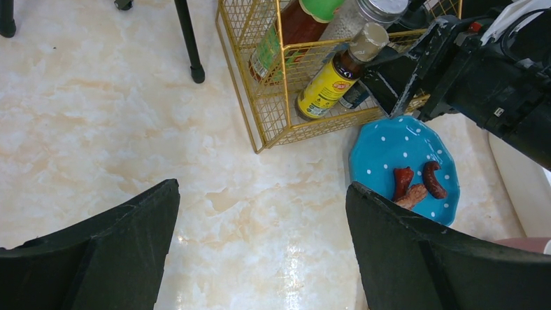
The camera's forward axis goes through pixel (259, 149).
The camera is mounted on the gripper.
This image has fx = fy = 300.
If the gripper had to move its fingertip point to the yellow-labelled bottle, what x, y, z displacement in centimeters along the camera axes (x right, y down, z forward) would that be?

(8.3, -9.8, 17.1)

